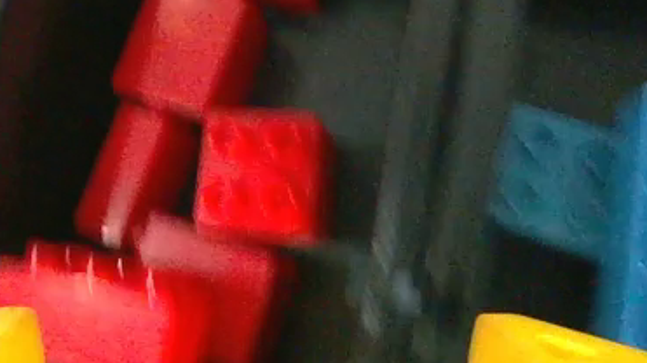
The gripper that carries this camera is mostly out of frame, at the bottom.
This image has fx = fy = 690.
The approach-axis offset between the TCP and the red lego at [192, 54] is twelve centimetres.
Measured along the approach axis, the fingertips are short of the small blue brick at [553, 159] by eight centimetres.
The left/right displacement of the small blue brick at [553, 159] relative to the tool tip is eight centimetres right.
